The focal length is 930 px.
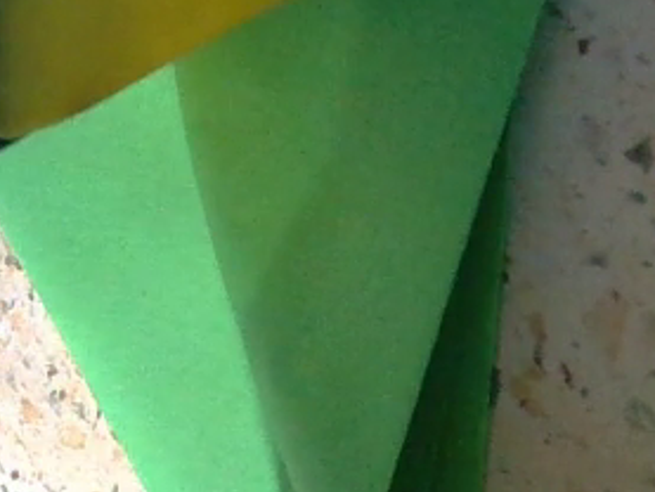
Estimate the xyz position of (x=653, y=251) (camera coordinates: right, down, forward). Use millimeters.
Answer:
(24, 0, 67)

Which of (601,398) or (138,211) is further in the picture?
(138,211)

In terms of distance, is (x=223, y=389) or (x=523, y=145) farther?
(x=223, y=389)

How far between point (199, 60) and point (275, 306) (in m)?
0.024

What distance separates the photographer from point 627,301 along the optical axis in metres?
0.069

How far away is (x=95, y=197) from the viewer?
0.104 metres

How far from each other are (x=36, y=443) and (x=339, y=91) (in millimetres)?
73

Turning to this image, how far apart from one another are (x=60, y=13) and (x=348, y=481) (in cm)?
5.2

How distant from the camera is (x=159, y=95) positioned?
0.313ft

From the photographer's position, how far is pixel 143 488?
0.111 meters

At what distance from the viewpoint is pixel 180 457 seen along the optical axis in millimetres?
103

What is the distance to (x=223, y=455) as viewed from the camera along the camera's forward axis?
0.098 meters

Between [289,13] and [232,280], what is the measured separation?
0.026m

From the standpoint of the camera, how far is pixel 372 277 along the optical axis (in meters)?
0.080

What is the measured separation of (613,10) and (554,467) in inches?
1.41

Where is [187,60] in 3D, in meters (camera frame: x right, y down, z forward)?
(-0.013, -0.018, 0.089)

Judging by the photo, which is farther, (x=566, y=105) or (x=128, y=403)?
(x=128, y=403)

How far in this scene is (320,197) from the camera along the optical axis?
0.268ft

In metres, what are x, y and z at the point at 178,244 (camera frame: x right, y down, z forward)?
(-0.016, 0.000, 0.097)

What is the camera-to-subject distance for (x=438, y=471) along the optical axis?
0.081 meters
